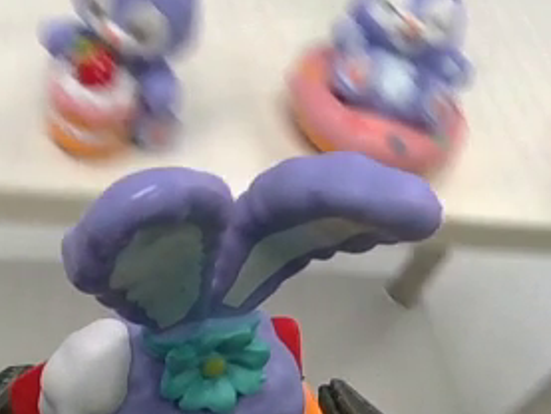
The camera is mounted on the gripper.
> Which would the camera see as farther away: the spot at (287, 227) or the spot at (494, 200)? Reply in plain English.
The spot at (494, 200) is deeper.
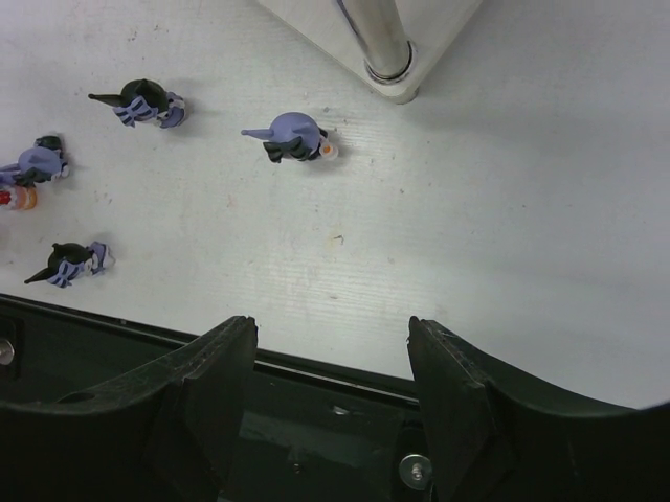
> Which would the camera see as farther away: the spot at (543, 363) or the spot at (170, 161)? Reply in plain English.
The spot at (170, 161) is deeper.
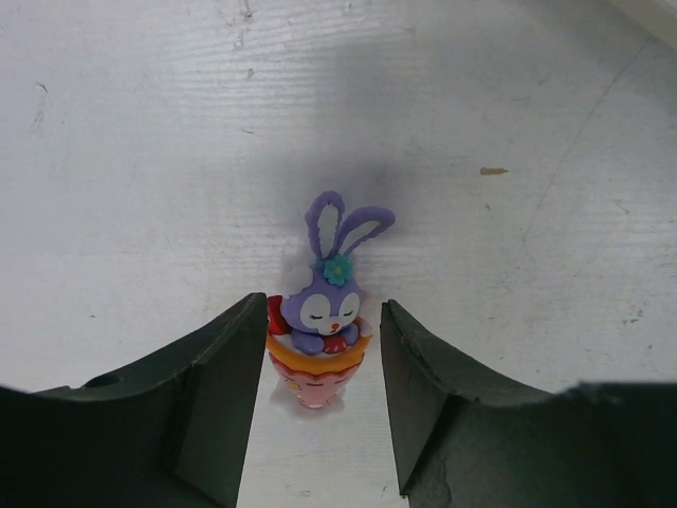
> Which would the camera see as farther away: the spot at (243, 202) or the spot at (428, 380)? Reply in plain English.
The spot at (243, 202) is deeper.
